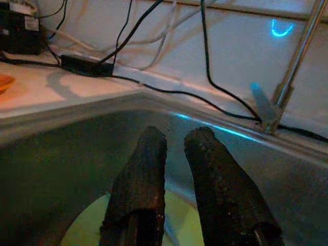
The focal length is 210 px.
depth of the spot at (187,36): 17.1 in
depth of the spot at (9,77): 11.8 in
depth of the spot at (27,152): 8.7 in
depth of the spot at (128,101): 15.5 in
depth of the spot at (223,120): 15.2 in
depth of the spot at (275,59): 14.6 in
